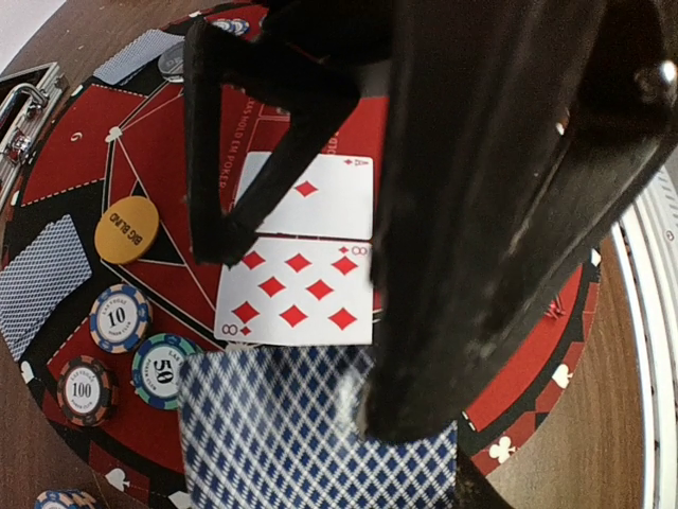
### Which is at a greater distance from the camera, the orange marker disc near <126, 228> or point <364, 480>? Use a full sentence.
Seen from the camera, of the orange marker disc near <126, 228> and point <364, 480> the further one is the orange marker disc near <126, 228>.

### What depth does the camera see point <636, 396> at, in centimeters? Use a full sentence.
The range from the camera to point <636, 396> is 18.1 cm.

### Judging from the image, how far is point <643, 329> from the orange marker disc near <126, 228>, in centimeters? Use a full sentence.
The estimated distance from the orange marker disc near <126, 228> to point <643, 329> is 36.8 cm.

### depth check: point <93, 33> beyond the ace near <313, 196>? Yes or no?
yes

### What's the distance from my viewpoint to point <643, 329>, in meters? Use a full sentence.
Point <643, 329> has a depth from the camera of 0.201 m.

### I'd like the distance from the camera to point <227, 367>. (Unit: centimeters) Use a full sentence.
Point <227, 367> has a depth from the camera of 6.0 cm.

